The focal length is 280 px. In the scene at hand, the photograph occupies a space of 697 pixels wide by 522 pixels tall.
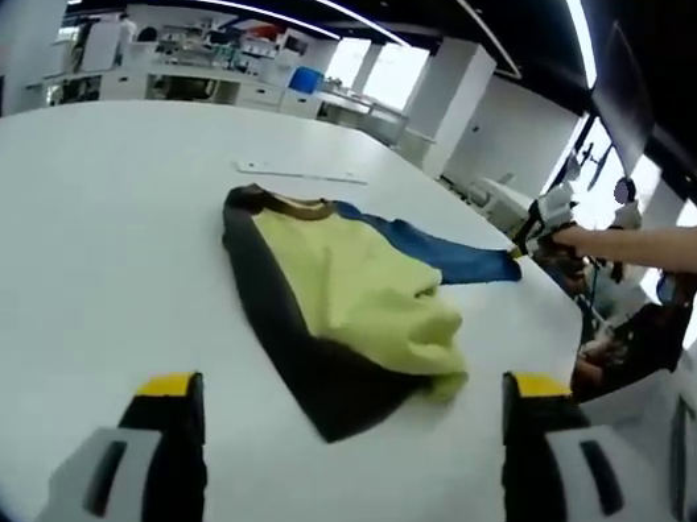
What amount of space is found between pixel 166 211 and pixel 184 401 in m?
0.282

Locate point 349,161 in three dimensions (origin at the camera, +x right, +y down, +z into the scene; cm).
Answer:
(0.2, -26.5, 70.8)

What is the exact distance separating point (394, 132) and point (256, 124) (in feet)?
7.333

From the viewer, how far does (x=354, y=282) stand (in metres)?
0.274

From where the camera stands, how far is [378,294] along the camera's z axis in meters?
0.235

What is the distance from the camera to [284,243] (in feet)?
0.994

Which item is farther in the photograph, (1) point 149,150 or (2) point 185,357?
(1) point 149,150

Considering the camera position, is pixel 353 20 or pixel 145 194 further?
pixel 353 20

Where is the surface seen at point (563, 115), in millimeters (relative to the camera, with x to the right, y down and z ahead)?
(3666, -2493, 3196)

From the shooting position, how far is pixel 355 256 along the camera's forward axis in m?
0.334

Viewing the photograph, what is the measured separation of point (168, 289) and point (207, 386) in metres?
0.098

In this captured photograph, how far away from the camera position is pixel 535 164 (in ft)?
12.399

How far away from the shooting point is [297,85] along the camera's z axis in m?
2.254

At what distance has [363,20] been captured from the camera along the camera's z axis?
4002 mm

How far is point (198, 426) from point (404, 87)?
6048 mm

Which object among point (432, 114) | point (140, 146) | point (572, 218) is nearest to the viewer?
point (140, 146)

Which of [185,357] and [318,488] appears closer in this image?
[318,488]

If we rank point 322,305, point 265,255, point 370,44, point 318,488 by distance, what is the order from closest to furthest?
point 318,488 → point 322,305 → point 265,255 → point 370,44

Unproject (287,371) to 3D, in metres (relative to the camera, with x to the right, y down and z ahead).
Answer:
(-0.046, 0.082, 0.193)

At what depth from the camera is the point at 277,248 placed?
28.9cm

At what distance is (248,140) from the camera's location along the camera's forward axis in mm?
575

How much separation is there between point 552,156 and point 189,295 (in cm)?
520.2

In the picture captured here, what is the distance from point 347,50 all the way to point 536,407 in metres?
7.635
